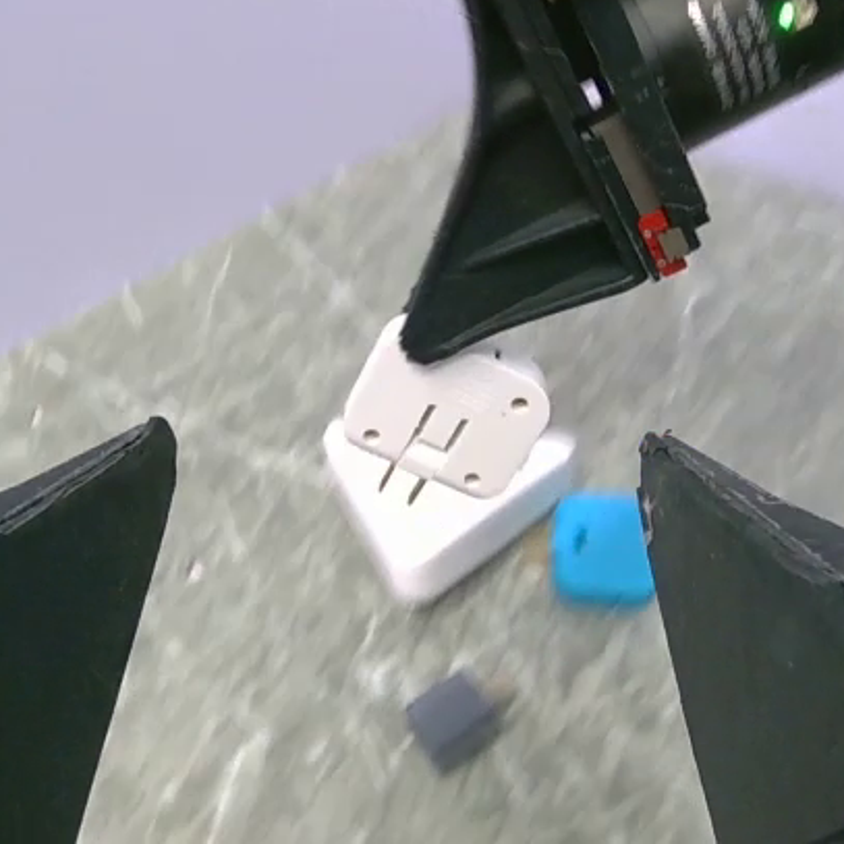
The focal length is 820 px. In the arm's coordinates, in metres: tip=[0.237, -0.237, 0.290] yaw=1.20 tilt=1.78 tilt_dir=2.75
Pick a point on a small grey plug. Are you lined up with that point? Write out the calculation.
Small grey plug: pixel (455, 718)
Going straight down, the gripper lands: below the image
Gap right in the image ≈ -0.004 m
Gap up in the image ≈ 0.074 m
Image right, in the arm's axes = (cos(yaw), sin(yaw)) = (cos(1.20), sin(1.20)) = (0.362, 0.932)
Image up, in the arm's axes = (-sin(yaw), cos(yaw)) = (-0.932, 0.362)
Move = gap right * image right + gap up * image up = -0.004 * (0.362, 0.932) + 0.074 * (-0.932, 0.362) = (-0.070, 0.023) m
Target = tip + move = (0.237, -0.237) + (-0.070, 0.023) = (0.167, -0.214) m
Distance to move = sqrt((-0.070)^2 + 0.023^2) = 0.074 m
Lined up (within 0.02 m)? 0.074 >= 0.02, so no
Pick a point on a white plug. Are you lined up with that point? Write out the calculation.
White plug: pixel (446, 461)
Going straight down, the gripper lands: below the image
Gap right in the image ≈ 0.001 m
Gap up in the image ≈ 0.097 m
Image right, in the arm's axes = (cos(yaw), sin(yaw)) = (cos(1.20), sin(1.20)) = (0.362, 0.932)
Image up, in the arm's axes = (-sin(yaw), cos(yaw)) = (-0.932, 0.362)
Move = gap right * image right + gap up * image up = 0.001 * (0.362, 0.932) + 0.097 * (-0.932, 0.362) = (-0.090, 0.036) m
Target = tip + move = (0.237, -0.237) + (-0.090, 0.036) = (0.147, -0.201) m
Distance to move = sqrt((-0.090)^2 + 0.036^2) = 0.097 m
Lined up (within 0.02 m)? 0.097 >= 0.02, so no
